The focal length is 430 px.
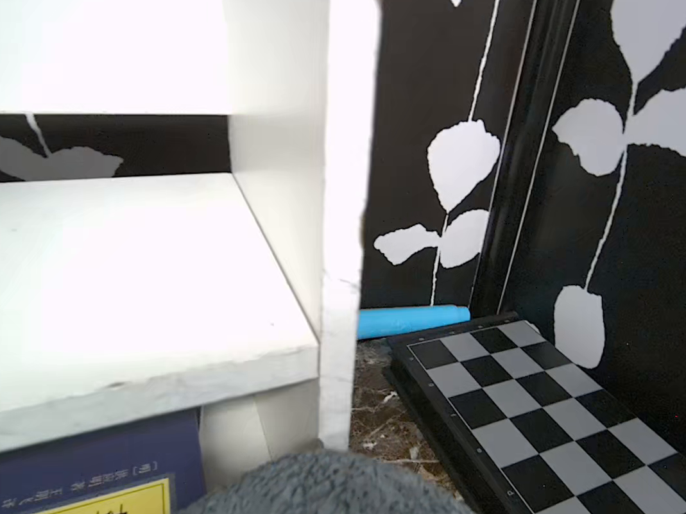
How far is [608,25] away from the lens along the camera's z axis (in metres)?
0.417

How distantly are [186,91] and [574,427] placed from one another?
1.261 ft

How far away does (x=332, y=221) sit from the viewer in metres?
0.097

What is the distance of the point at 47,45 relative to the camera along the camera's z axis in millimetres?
172

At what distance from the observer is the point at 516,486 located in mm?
312

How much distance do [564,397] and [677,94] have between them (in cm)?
26.6

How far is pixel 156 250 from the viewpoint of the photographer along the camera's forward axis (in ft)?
0.519

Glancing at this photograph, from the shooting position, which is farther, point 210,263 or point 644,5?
point 644,5

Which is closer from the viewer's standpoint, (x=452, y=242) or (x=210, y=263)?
(x=210, y=263)

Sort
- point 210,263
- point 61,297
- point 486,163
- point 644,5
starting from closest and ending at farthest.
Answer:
point 61,297
point 210,263
point 644,5
point 486,163

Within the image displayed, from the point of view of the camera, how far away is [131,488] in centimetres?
17.6

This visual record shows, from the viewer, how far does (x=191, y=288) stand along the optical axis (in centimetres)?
13.8

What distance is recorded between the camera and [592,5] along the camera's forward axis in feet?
1.413

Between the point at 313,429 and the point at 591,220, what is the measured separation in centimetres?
42.7

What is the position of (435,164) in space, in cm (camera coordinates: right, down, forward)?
(10.8, -9.8, 50.3)

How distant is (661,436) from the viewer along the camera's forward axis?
1.178 ft

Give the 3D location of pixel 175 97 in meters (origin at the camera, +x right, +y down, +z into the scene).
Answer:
(-0.071, -0.062, 0.194)

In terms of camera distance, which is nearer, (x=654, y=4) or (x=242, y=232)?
(x=242, y=232)

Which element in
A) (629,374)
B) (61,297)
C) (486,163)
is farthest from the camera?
(486,163)

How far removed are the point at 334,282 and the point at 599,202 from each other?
0.431 m

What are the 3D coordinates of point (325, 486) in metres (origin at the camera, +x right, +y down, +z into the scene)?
(-0.004, 0.044, 0.086)

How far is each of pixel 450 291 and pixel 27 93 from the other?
0.506 metres

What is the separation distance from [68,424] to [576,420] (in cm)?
40.3
